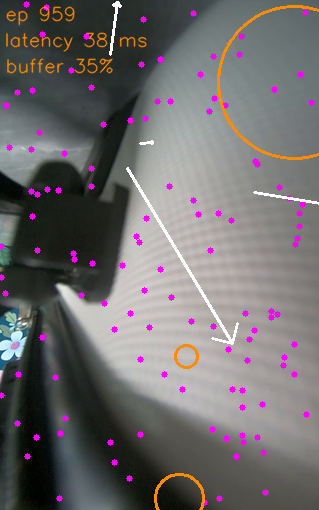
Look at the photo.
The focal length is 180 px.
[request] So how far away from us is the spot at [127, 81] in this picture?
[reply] Somewhere near 2.7 in.
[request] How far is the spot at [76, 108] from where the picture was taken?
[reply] Close to 3.1 in.
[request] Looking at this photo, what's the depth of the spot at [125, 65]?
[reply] The camera is 2.5 in from the spot at [125, 65].
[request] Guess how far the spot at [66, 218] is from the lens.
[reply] 2.5 in, roughly.
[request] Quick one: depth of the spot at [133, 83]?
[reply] Maybe 2.7 in.
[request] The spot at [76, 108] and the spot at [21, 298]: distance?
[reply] 3.3 in
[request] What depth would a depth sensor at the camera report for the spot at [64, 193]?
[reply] Around 2.5 in.
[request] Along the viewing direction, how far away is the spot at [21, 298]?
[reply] Around 2.6 in.
